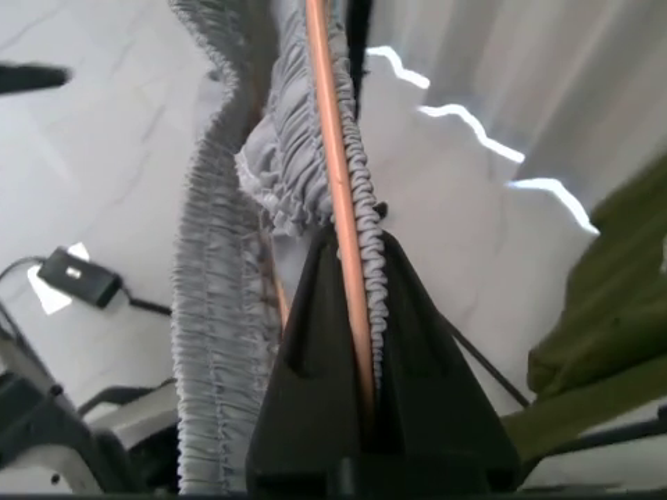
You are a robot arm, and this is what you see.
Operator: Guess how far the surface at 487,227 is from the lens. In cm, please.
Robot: The depth is 138.2 centimeters.
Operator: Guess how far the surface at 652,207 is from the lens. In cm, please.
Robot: The depth is 54.6 centimeters.
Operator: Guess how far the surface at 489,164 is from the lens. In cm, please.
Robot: The depth is 150.6 centimeters.
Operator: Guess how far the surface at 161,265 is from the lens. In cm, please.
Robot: The depth is 123.8 centimeters.
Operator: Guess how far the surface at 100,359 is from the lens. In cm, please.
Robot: The depth is 110.3 centimeters.
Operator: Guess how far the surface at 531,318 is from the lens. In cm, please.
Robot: The depth is 123.9 centimeters.
